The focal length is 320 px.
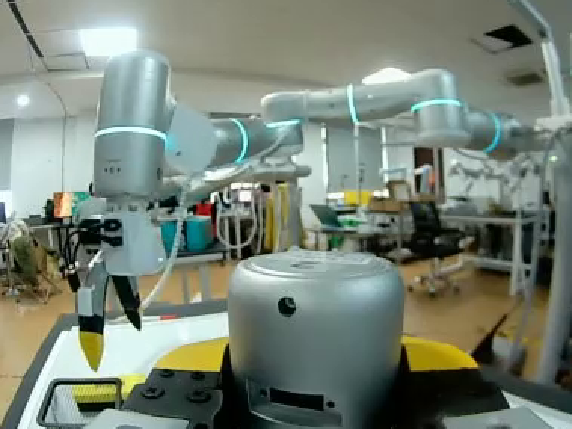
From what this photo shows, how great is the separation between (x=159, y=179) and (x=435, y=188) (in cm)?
521.6

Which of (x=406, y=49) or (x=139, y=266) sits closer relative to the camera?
(x=139, y=266)

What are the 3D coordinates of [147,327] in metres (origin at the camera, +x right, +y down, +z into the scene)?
(-0.298, 0.237, 0.604)

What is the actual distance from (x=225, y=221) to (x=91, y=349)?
15.707 feet

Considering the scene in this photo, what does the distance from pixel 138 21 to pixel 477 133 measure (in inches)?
116.58

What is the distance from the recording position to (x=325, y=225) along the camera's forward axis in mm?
2667

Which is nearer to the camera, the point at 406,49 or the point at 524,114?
the point at 406,49

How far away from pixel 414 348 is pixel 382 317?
1.15 inches

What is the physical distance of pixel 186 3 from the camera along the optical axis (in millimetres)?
2185

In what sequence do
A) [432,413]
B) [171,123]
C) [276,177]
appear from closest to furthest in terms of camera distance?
[432,413]
[171,123]
[276,177]

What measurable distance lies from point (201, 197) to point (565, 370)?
1931 mm

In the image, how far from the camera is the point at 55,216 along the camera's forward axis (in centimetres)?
391.6

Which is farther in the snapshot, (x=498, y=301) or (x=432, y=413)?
(x=498, y=301)

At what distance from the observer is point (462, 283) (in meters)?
2.917

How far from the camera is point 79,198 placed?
4.052 meters

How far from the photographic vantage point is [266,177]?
2.191m

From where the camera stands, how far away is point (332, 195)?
522.8 cm

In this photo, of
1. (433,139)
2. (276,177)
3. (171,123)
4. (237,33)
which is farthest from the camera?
(237,33)

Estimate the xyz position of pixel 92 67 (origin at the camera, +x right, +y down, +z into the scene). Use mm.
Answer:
(-2375, -1708, 3034)

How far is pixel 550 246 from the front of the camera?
2.925 metres

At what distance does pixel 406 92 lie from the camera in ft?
2.214

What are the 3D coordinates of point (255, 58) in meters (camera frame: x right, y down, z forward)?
(-0.396, -1.845, 3.475)

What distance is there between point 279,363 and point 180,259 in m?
1.509
